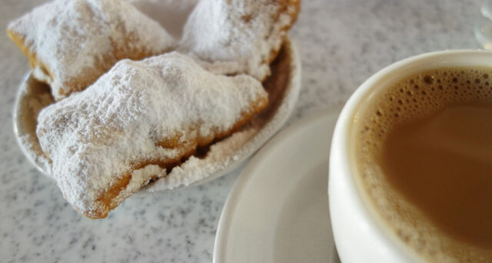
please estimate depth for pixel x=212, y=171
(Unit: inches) 8.8 inches
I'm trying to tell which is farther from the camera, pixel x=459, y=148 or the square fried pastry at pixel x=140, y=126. the square fried pastry at pixel x=140, y=126
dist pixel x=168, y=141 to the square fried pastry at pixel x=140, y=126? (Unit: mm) 14 millimetres
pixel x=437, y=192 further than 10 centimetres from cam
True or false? true
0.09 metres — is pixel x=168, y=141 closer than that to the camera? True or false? false
